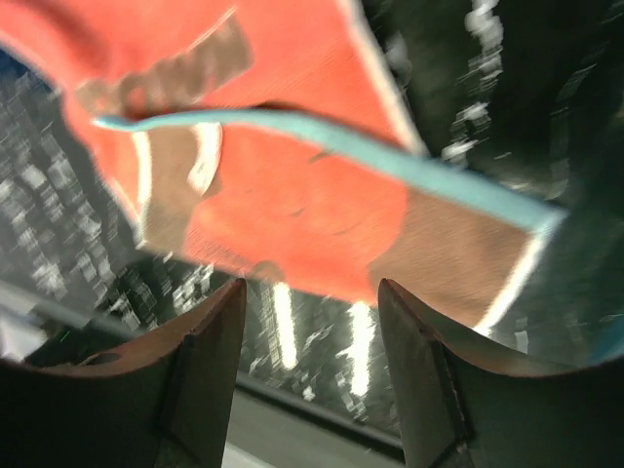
Input: Compute the depth difference, the surface at x=270, y=370 minus the surface at x=535, y=123.
a) 18.7 cm
b) 37.8 cm
Output: a
Input: From this vantage point, how far off is the surface at x=46, y=85?
a) 137.0 cm
b) 63.8 cm
c) 29.8 cm
d) 13.9 cm
Output: c
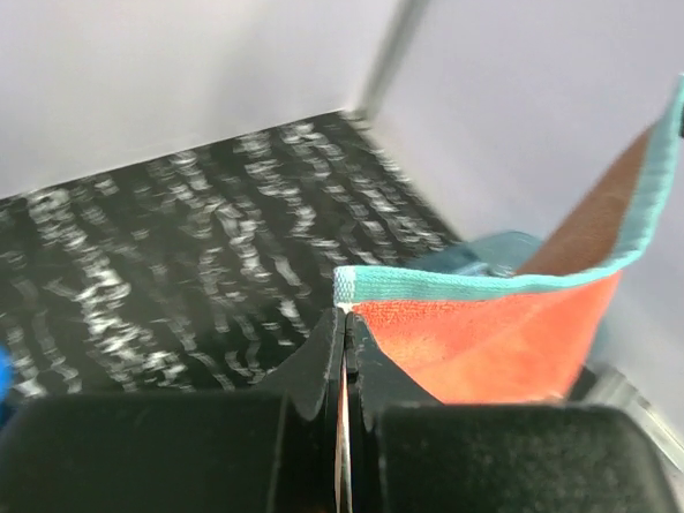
Input: Compute the depth difference, the surface at x=523, y=194 minus the surface at x=573, y=7.
a) 36.6 cm
b) 16.8 cm
Output: b
Input: From this vantage point, how far off is the surface at x=475, y=234?
a) 181.8 cm
b) 89.9 cm
Output: b
